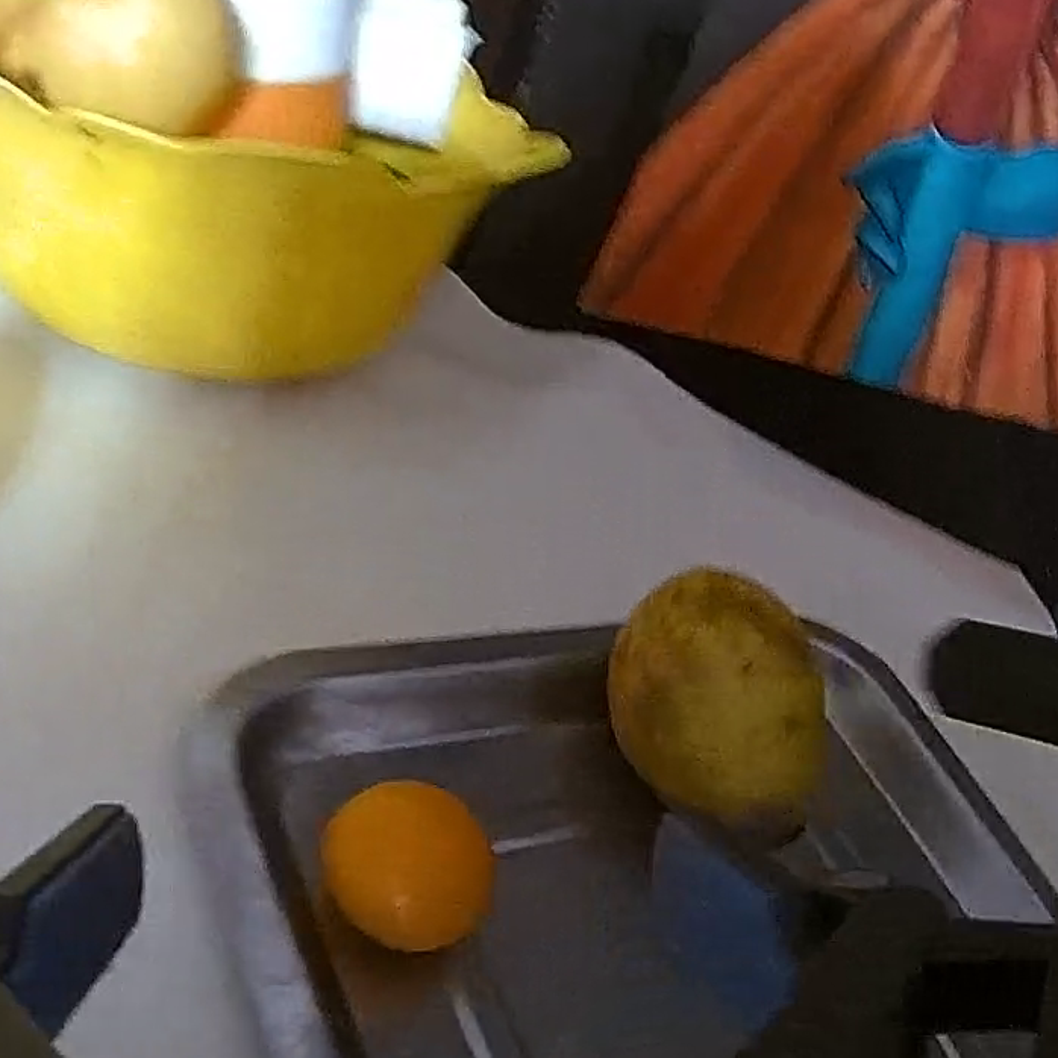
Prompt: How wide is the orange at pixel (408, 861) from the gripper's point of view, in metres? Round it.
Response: About 0.03 m.

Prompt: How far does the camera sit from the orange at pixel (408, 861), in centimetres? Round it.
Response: That's 20 cm.

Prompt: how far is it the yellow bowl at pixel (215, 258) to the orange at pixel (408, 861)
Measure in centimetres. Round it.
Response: Roughly 19 cm in a straight line.

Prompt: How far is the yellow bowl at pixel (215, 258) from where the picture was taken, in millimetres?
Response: That's 312 mm.

